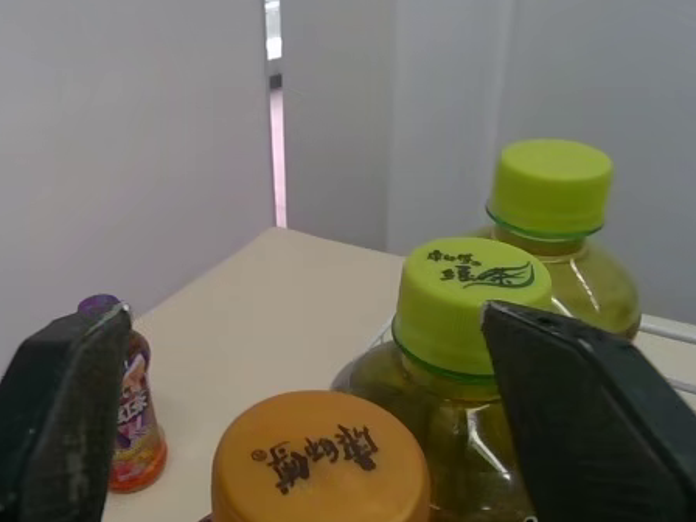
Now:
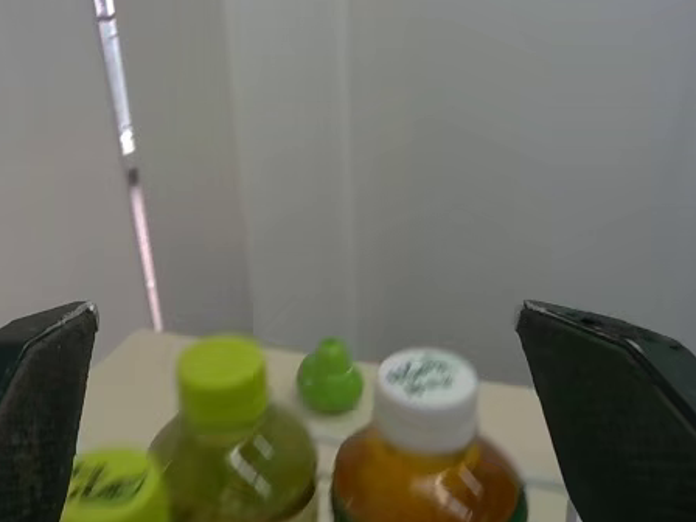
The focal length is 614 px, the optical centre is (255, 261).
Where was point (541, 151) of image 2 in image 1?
out of view
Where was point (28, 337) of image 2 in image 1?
on the gripper
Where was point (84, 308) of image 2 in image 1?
on the gripper
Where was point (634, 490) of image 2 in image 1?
on the gripper
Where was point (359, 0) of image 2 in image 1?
out of view
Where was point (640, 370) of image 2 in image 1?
on the gripper
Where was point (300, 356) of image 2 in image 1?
hidden
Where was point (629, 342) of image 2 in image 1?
on the gripper
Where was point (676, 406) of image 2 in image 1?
on the gripper
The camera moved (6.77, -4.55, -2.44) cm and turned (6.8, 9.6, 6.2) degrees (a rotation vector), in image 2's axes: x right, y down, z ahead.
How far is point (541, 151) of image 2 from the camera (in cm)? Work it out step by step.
Same point in image 1: out of view, so can't triangulate
Estimated depth ≈ 82.0 cm
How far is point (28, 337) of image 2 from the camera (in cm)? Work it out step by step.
Same point in image 1: it moves with the camera, so can't triangulate
Estimated depth ≈ 7.8 cm
